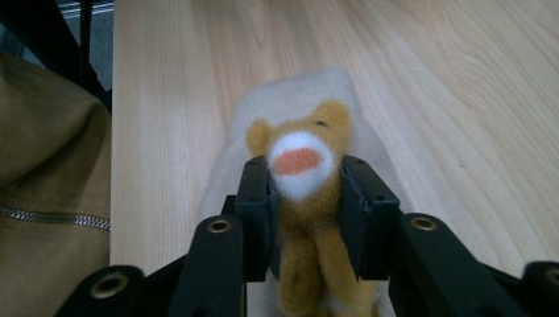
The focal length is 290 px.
viewer distance to the point at column 394, row 78:
21.6 cm
farther from viewpoint the point at column 477, row 181 vs the small yellow stuffed bear @ column 303, row 192:
the point at column 477, row 181
depth of the point at column 353, row 29:
23.7 cm
